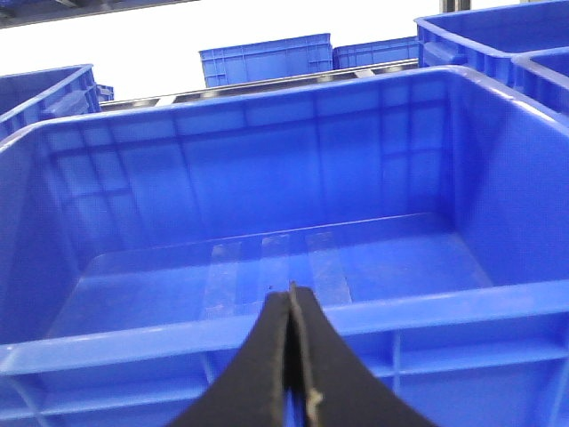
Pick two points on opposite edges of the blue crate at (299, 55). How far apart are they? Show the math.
Real span ≈ 39.2 cm
Edges: (203, 69), (330, 51)
Apparent span = √((330 - 203)² + (69 - 51)²) = 128 px
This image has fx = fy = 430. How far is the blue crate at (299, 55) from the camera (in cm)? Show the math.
Distance = focal length × real span / apparent span = 430 × 39.2 / 128 = 131.7 cm
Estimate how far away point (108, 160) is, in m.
0.44
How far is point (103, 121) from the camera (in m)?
0.42
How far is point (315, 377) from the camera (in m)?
0.07
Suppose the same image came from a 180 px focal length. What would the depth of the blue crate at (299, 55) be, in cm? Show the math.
Distance = focal length × real span / apparent span = 180 × 39.2 / 128 = 55.1 cm
